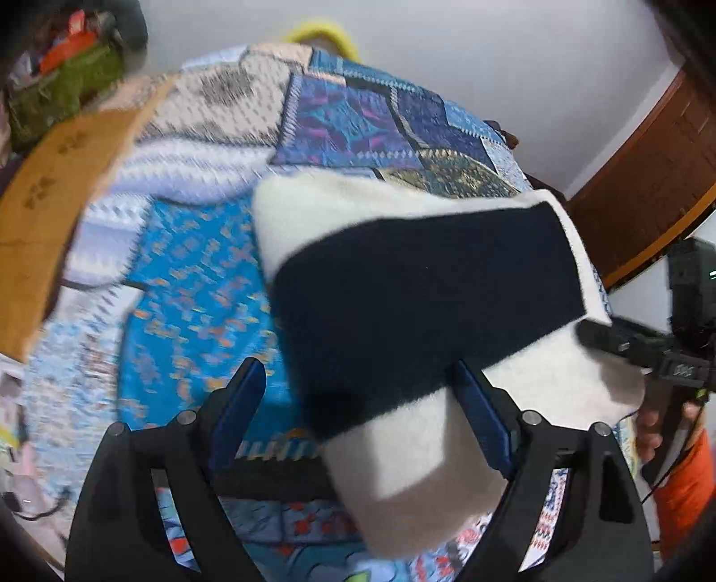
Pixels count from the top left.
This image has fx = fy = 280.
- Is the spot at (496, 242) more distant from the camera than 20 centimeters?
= No.
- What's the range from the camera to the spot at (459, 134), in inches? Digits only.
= 19.0
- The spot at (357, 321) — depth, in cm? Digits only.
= 12.6
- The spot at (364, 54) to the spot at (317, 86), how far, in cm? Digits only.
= 90.0
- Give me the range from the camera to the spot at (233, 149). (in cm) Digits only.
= 31.1
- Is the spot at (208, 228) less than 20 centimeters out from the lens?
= No.
